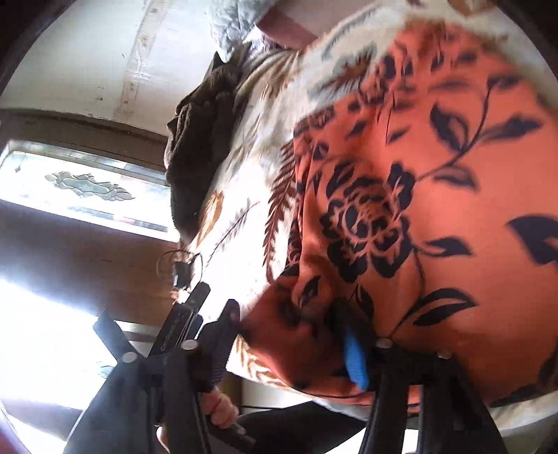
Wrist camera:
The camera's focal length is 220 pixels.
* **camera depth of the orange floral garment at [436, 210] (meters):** 0.075
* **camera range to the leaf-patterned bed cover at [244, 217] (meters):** 0.327
